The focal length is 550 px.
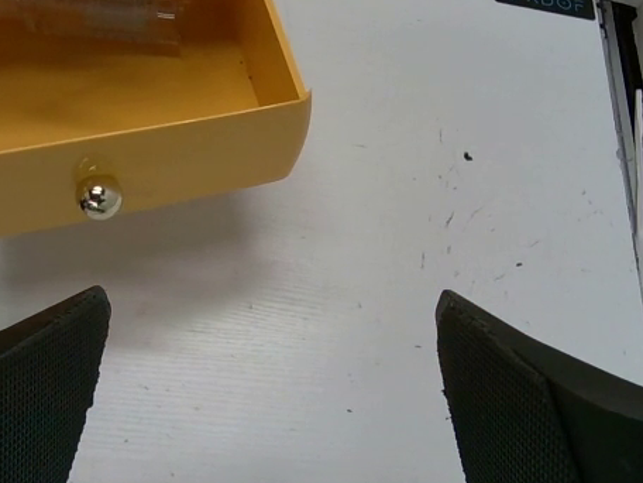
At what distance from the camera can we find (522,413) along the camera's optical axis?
9.6 centimetres

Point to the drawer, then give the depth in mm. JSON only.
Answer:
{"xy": [195, 156], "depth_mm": 275}

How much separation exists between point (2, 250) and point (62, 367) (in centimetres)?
32.0

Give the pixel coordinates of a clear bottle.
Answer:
(82, 6)

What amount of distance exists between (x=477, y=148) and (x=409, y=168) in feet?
0.224

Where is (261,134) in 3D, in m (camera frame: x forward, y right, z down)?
(0.277, -0.030, -0.054)

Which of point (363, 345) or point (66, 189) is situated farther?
point (363, 345)

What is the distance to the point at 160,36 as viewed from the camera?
343 millimetres

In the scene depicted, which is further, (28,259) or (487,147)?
(487,147)

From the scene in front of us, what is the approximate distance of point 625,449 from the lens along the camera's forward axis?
2.67 inches

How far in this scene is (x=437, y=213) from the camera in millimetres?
459

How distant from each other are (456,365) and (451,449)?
288 mm

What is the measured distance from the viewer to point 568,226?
1.569 feet

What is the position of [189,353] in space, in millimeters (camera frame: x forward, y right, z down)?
(382, -92, 78)

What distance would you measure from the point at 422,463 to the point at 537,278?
0.579 ft

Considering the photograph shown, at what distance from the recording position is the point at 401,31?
1.730 feet

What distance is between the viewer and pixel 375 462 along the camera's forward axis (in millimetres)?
378

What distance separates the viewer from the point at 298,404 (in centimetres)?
38.3

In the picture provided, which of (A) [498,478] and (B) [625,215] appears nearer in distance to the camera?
(A) [498,478]
